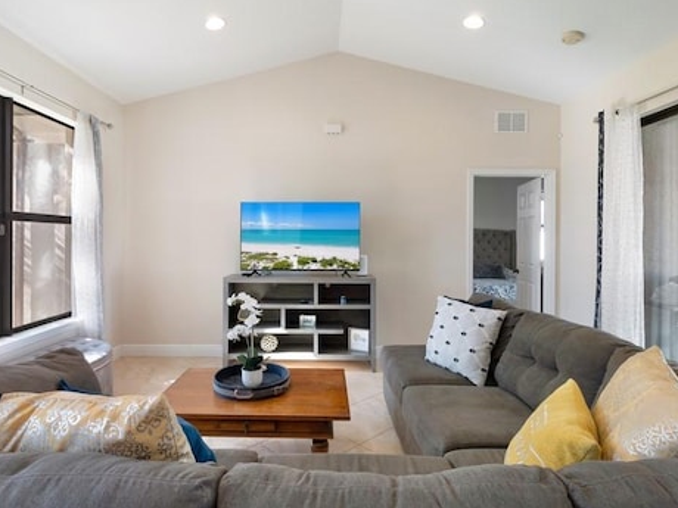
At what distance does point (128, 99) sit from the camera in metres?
4.03

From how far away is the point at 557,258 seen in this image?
425 centimetres

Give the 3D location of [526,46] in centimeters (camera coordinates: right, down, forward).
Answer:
(146, -162, 329)

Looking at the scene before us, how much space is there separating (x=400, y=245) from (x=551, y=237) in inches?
60.4

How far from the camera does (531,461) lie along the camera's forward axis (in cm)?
107

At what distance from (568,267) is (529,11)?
2.35 m

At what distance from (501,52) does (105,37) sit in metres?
3.07

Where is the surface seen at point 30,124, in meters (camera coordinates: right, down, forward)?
(-2.29, -0.96, 3.02)

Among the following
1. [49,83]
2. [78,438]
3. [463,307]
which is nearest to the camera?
[78,438]

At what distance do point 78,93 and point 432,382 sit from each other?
3.54m

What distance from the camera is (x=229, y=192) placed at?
4.16 metres

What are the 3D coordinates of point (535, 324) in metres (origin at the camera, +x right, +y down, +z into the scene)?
(1.01, 0.36, 2.19)

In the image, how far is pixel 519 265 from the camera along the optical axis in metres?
4.96

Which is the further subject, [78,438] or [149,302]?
[149,302]

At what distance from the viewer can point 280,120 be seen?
164 inches

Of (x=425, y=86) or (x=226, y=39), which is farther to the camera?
(x=425, y=86)

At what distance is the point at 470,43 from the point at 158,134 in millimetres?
3029

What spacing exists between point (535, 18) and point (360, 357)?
9.85 feet

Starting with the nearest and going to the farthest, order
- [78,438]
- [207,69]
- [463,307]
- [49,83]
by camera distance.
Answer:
[78,438] < [463,307] < [49,83] < [207,69]

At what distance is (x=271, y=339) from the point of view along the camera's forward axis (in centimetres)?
243

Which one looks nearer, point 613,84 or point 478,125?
point 613,84

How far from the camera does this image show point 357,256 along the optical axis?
3.98 meters

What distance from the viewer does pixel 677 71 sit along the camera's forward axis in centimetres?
278
